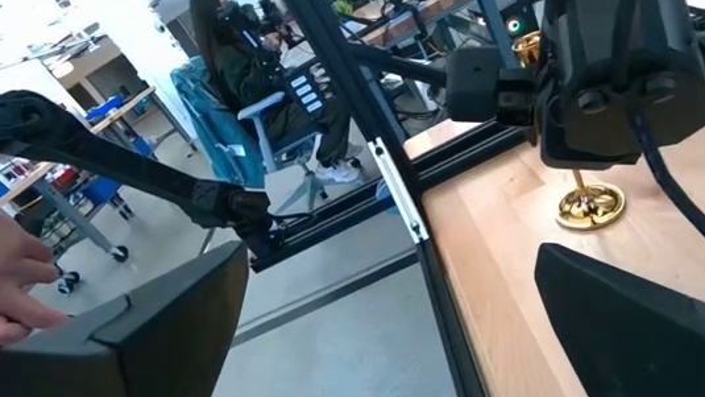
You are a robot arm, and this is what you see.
**Need the farther of point (612, 110) and the person @ (233, 44) from the camera.**
person @ (233, 44)

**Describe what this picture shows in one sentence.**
A tilted view past two dark gripper jaws shows a wooden tabletop with a shiny gold object on it, black robot arms and frame bars, and someone sitting on a wheeled chair in a workshop-like room.

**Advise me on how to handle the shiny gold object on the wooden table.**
Grip it gently and keep it upright so it doesn't tip over or get scratched.

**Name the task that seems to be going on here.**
Possibly setting up or operating robot arms

**closest to cam between point (102, 54) and point (124, 282)?**
point (124, 282)

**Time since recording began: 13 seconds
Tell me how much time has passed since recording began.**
13 seconds

